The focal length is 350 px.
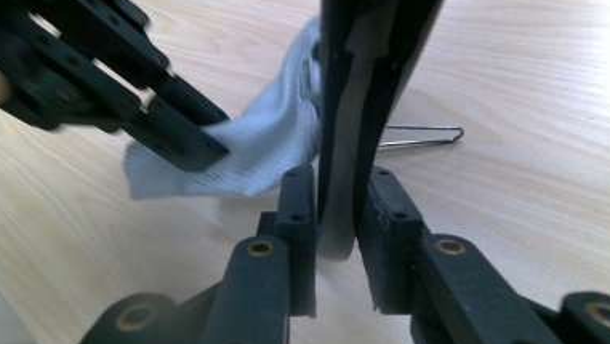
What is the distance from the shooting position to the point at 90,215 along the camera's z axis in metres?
0.24

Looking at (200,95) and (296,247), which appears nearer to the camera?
(296,247)

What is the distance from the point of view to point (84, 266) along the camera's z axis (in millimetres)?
218

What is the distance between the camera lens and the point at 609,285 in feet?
0.51

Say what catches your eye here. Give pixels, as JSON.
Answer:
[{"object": "thin bent metal wire", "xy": [421, 136]}]

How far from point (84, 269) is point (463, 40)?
30.8cm

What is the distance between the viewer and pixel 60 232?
0.24 m

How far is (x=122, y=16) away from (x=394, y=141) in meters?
0.16

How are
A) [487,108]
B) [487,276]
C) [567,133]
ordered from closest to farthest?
1. [487,276]
2. [567,133]
3. [487,108]

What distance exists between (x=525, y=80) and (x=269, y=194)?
185mm

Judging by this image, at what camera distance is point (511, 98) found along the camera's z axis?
0.23 metres

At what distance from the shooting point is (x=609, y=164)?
0.615 feet

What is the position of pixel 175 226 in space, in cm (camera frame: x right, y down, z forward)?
(-8.2, 3.5, 22.1)

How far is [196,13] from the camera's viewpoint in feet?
1.19

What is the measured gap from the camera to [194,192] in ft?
0.58

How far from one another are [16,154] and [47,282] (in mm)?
142

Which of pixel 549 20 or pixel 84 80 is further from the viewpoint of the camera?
pixel 549 20

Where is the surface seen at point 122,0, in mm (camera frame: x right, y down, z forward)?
(-82, -77, 155)
